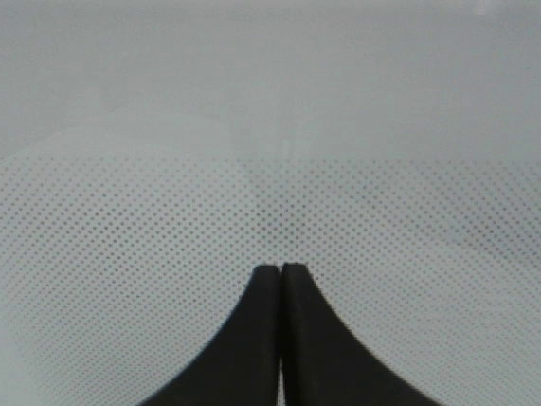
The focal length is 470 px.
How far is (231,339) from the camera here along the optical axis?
8.4 centimetres

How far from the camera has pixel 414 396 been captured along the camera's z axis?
67 millimetres

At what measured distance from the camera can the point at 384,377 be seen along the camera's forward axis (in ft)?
0.237

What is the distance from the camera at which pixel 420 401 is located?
0.066m

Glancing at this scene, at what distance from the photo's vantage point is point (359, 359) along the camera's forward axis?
3.04 inches

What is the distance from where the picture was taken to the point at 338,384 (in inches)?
2.75

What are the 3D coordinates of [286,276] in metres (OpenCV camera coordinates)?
(0.004, 0.017, 0.111)

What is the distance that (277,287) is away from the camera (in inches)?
4.07

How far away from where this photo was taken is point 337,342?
0.082 metres

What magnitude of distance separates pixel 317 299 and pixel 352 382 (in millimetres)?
29

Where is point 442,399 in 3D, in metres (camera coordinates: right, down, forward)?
(0.106, 0.120, 0.295)

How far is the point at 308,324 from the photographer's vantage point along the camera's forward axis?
8.8 cm

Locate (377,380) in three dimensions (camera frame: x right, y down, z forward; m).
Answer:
(0.016, 0.026, 0.071)
